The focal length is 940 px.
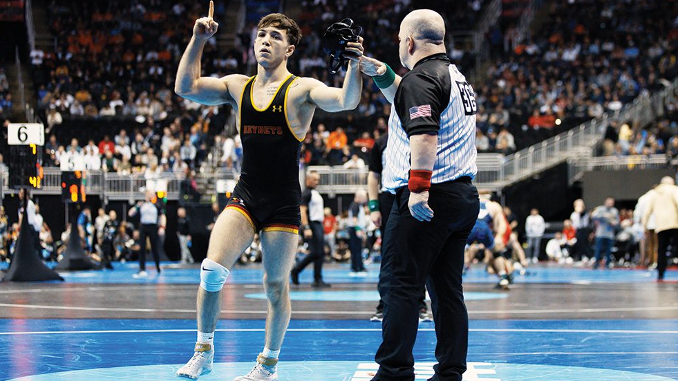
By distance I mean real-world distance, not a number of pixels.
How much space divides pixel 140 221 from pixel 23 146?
10.5 ft

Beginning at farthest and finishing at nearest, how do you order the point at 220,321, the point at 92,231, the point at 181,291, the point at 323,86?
the point at 92,231
the point at 181,291
the point at 220,321
the point at 323,86

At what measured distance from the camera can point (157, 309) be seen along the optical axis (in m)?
11.4

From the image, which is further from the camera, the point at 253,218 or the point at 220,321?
the point at 220,321

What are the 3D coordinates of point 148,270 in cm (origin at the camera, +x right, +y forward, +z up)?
(-447, 2214, -186)

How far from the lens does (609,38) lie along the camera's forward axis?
3490cm

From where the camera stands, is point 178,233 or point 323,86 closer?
point 323,86

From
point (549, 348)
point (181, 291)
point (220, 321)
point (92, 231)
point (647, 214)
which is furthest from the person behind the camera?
point (92, 231)

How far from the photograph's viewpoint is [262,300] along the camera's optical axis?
1286 centimetres

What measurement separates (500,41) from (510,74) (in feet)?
13.9

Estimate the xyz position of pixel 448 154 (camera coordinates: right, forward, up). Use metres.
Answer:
(0.62, 5.36, 0.20)

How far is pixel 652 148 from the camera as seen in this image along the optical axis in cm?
2752

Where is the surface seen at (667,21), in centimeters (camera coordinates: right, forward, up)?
(1207, 3465, 621)

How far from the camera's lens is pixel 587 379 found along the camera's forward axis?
6.04 m

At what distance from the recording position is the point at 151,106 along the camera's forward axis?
31961 millimetres

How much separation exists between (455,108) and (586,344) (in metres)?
3.58

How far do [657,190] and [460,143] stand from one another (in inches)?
557

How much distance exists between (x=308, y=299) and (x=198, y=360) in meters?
7.13

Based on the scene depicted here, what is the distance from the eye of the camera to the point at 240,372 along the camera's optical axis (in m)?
6.30

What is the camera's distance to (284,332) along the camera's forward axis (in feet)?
20.2

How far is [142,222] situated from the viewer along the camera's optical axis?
64.0 feet

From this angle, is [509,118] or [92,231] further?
[509,118]

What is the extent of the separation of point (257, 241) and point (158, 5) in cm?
1662
